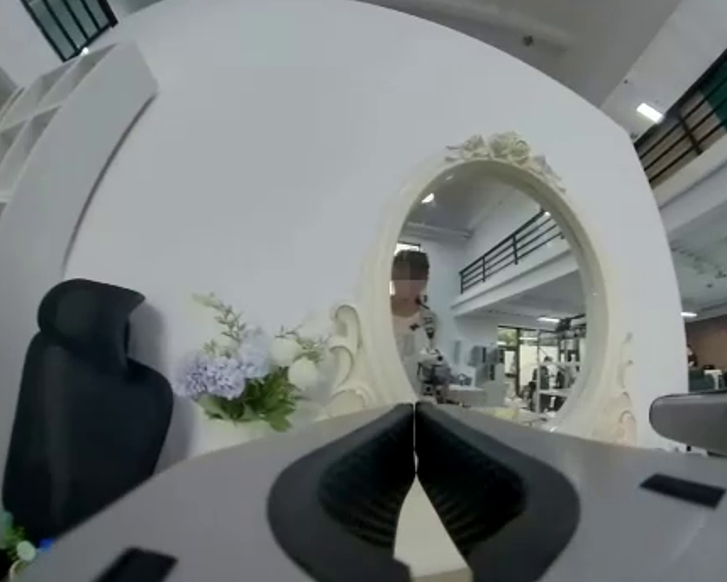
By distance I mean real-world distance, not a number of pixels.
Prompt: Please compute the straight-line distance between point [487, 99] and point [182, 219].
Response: 0.831 metres

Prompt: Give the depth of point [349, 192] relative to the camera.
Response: 0.462 metres

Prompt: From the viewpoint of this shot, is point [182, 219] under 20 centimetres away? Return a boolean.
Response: false

